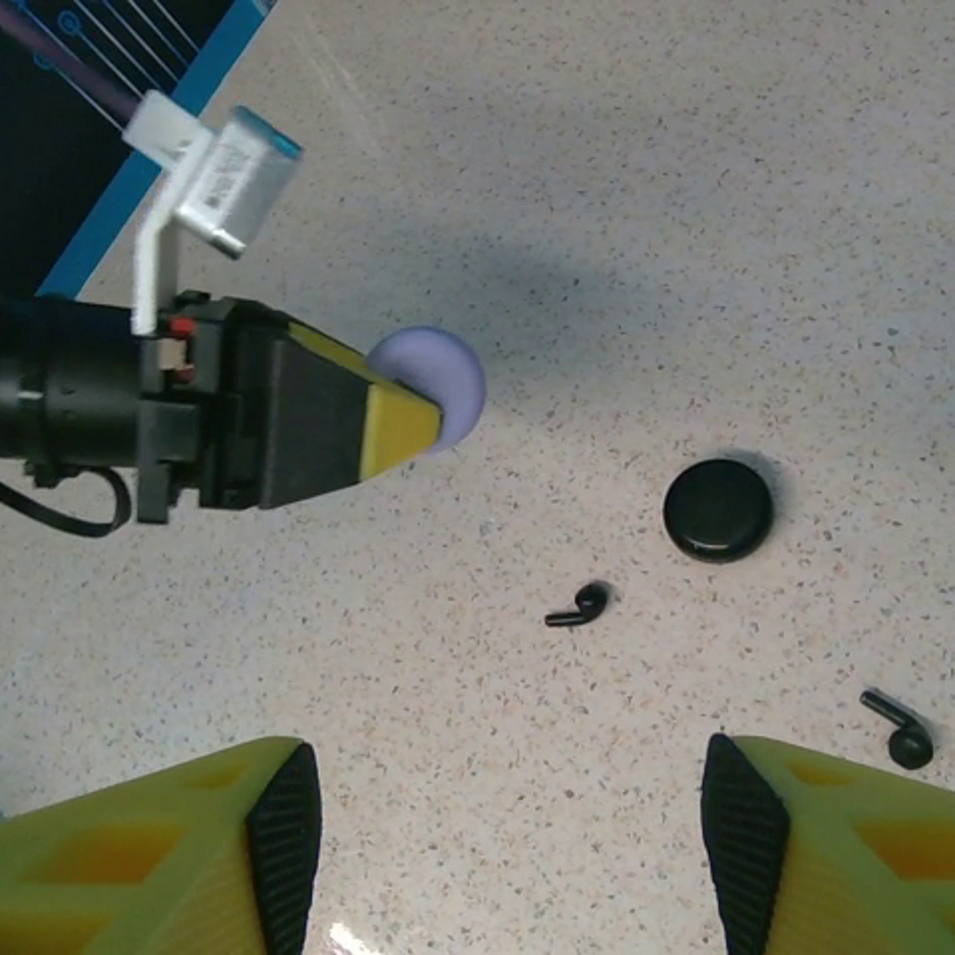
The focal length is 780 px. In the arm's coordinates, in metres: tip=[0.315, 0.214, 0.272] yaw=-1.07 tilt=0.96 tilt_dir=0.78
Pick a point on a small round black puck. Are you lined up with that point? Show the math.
Small round black puck: at (719, 508)
Spot straight below the gripper: (746, 829)
Offset right in the picture ≈ 0.009 m, ignoring height (the point only appears left of the landing spot because of the viewpoint)
Offset up in the picture ≈ 0.131 m
Picture right, in the arm's axes = (cos(yaw), sin(yaw)) = (cos(-1.07), sin(-1.07)) = (0.480, -0.877)
Picture up, in the arm's axes = (-sin(yaw), cos(yaw)) = (0.877, 0.480)
Move = offset right × picture right + offset up × picture up = 0.009 × (0.480, -0.877) + 0.131 × (0.877, 0.480) = (0.119, 0.055) m
New position = tip + move = (0.315, 0.214) + (0.119, 0.055) = (0.434, 0.269) m
Length of the move = √(0.119² + 0.055²) = 0.131 m
Lined up (within 0.02 m)? 0.131 ≥ 0.02, so no
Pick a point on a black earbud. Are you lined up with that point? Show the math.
Black earbud: at (908, 741)
Spot straight below the gripper: (746, 829)
Offset right in the picture ≈ 0.066 m
Offset up in the picture ≈ 0.029 m
Picture right, in the arm's axes = (cos(yaw), sin(yaw)) = (cos(-1.07), sin(-1.07)) = (0.480, -0.877)
Picture up, in the arm's axes = (-sin(yaw), cos(yaw)) = (0.877, 0.480)
Move = offset right × picture right + offset up × picture up = 0.066 × (0.480, -0.877) + 0.029 × (0.877, 0.480) = (0.057, -0.044) m
New position = tip + move = (0.315, 0.214) + (0.057, -0.044) = (0.372, 0.170) m
Length of the move = √(0.057² + (-0.044)²) = 0.072 m
Lined up (within 0.02 m)? 0.072 ≥ 0.02, so no
